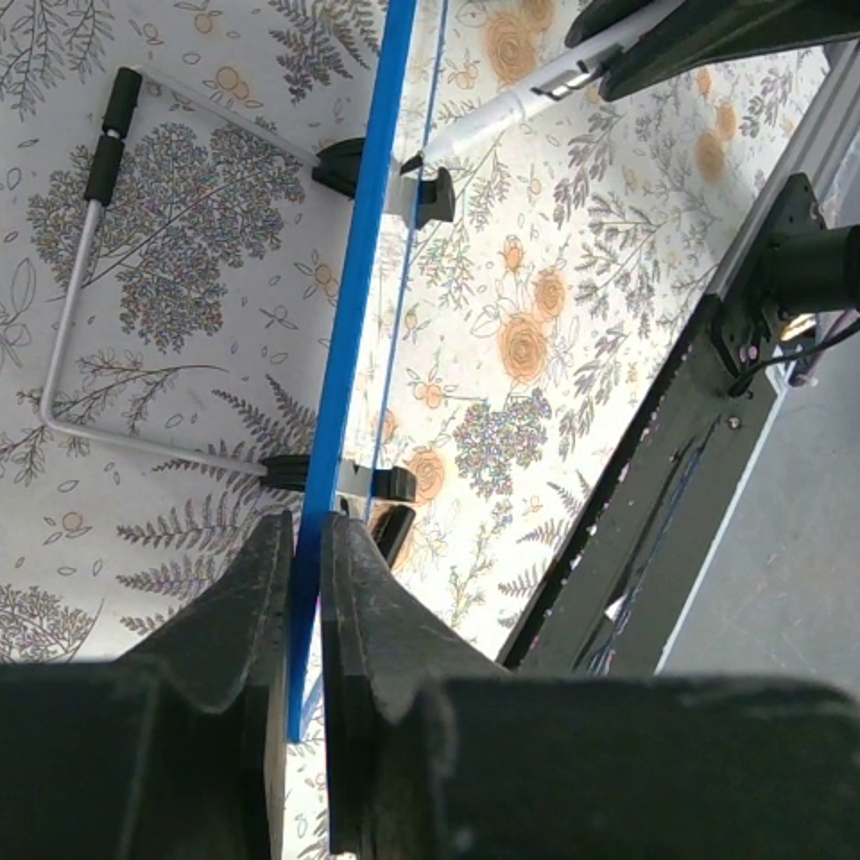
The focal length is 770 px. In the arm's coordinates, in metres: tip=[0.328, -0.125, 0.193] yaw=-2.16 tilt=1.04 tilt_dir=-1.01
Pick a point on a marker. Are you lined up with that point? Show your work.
Marker: pixel (574, 70)
Going straight down, the gripper lands at: (57, 500)
Gap right in the picture ≈ 0.081 m
Gap up in the picture ≈ 0.117 m
Picture right, in the arm's axes = (cos(yaw), sin(yaw)) = (cos(-2.16), sin(-2.16)) = (-0.556, -0.831)
Picture up, in the arm's axes = (-sin(yaw), cos(yaw)) = (0.831, -0.556)
Move = gap right × picture right + gap up × picture up = 0.081 × (-0.556, -0.831) + 0.117 × (0.831, -0.556) = (0.052, -0.132) m
Goal = tip + move = (0.328, -0.125) + (0.052, -0.132) = (0.380, -0.257) m
Length of the move = √(0.052² + (-0.132)²) = 0.142 m
Lined up (within 0.02 m)? 0.142 ≥ 0.02, so no
